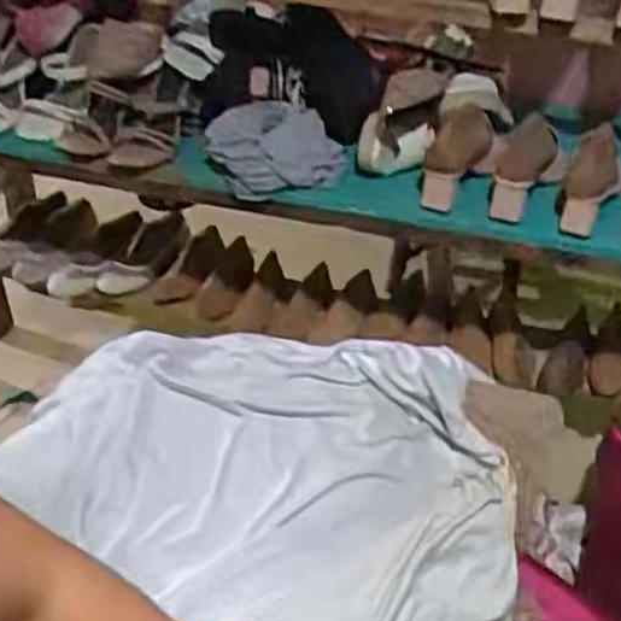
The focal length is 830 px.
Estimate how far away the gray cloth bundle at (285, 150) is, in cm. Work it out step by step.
Edges: (205, 149), (347, 149)
True size ≈ 21.1 cm
Apparent size = 347 − 205 = 142 px
Depth = focal length × true size ÷ apparent size = 830 × 21.1 ÷ 142 = 123.3 cm
